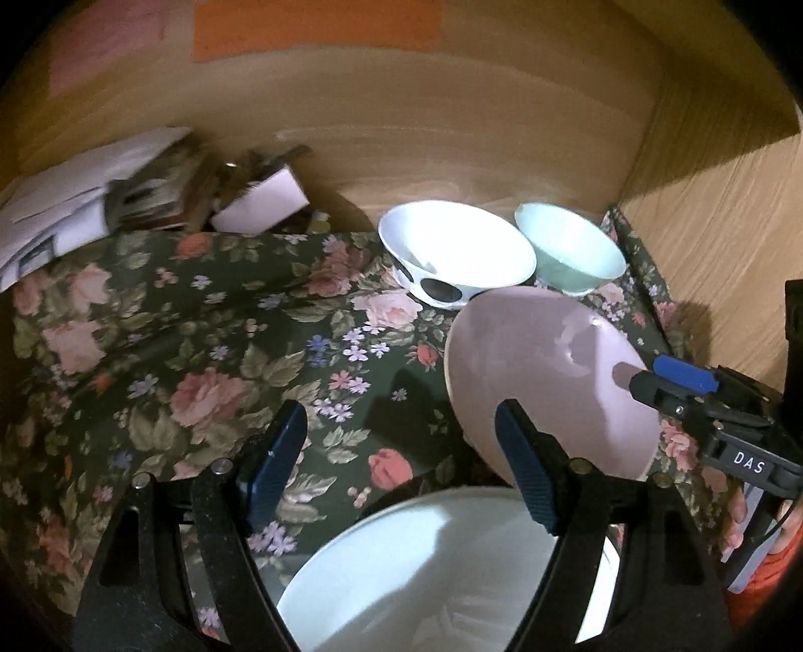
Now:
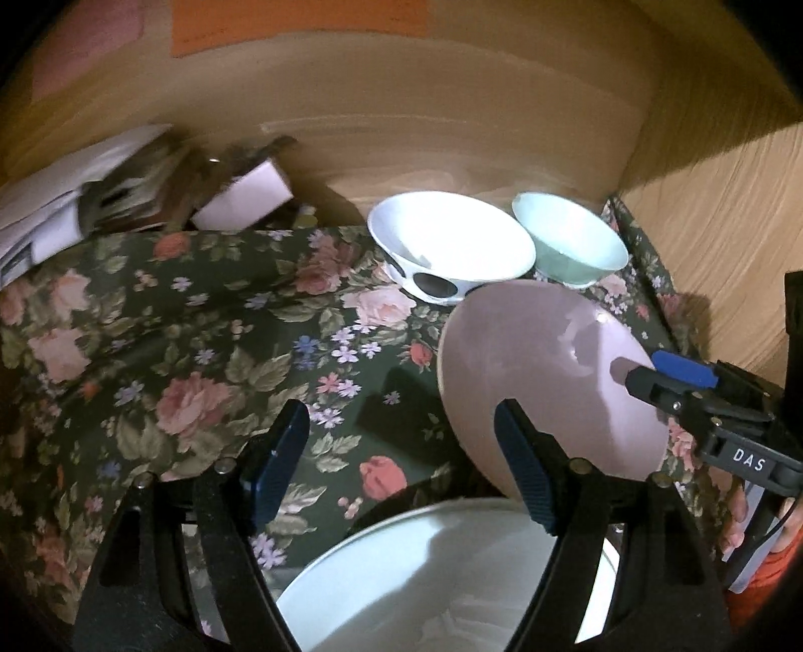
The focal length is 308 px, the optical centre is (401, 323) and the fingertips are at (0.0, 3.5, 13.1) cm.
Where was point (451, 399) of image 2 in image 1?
[456, 397]
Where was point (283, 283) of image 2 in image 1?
[296, 285]
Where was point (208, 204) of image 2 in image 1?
[227, 207]
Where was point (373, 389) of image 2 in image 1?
[381, 387]
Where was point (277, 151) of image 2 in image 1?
[293, 159]
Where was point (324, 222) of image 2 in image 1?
[337, 228]
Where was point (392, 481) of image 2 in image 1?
[399, 472]
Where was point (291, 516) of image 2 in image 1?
[302, 505]
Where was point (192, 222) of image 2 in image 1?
[211, 223]
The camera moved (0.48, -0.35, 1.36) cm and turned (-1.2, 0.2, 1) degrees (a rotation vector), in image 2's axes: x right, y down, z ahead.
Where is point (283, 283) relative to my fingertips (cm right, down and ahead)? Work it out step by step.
Match in image 1: (296, 285)
Lens distortion: too large to triangulate
Estimated depth ≈ 22.4 cm
Right of the camera ≈ -9.1 cm
Down from the camera ≈ -3.1 cm
Offset = (right, down, depth) − fingertips = (-9.1, -3.1, 22.4) − (0.0, 3.5, 13.1) = (-9.1, -6.6, 9.3) cm
If I closed now, would that point be between the fingertips? no
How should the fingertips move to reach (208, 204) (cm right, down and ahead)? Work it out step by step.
Match in image 1: (227, 207)
Lens distortion: too large to triangulate
Estimated depth ≈ 16.7 cm
Right of the camera ≈ -13.1 cm
Down from the camera ≈ -8.1 cm
Offset = (right, down, depth) − fingertips = (-13.1, -8.1, 16.7) − (0.0, 3.5, 13.1) = (-13.1, -11.6, 3.6) cm
If I closed now, would that point be between the fingertips? no
